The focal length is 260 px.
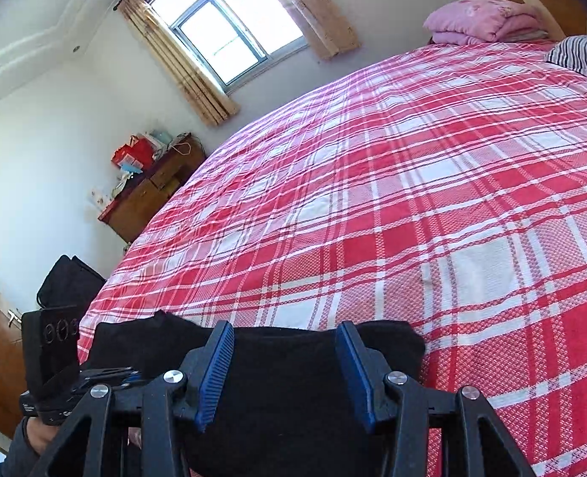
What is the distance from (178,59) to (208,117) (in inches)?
27.79

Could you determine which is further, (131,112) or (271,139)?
(131,112)

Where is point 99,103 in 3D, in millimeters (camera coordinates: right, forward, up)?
(-2197, 2091, 1634)

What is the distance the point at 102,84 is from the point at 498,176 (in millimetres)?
3677

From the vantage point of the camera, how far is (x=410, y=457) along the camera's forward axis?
3.9cm

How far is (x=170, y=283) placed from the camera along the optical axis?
0.425 m

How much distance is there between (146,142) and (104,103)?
86.5cm

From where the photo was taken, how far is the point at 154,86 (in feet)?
7.119

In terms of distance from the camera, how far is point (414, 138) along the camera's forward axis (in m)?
0.332

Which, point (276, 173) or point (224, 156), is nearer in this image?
point (276, 173)

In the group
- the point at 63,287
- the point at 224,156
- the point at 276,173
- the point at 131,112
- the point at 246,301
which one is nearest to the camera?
the point at 246,301

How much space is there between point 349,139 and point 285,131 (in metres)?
0.402

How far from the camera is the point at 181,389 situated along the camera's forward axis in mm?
66

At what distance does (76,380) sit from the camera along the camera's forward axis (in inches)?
6.45

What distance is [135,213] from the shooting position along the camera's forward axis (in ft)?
6.085

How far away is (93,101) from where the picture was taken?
6.636 ft

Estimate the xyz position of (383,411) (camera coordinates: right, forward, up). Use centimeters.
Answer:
(2.7, 6.0, -4.9)

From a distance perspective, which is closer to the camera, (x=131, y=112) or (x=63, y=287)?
(x=63, y=287)

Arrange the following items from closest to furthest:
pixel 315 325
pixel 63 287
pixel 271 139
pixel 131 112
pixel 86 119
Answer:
pixel 315 325
pixel 271 139
pixel 63 287
pixel 86 119
pixel 131 112

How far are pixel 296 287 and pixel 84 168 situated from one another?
2757 mm

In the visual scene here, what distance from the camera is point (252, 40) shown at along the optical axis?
1824mm

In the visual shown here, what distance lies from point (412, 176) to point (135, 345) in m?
0.444

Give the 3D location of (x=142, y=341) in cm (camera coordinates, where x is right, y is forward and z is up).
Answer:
(-22.1, 31.4, -14.8)
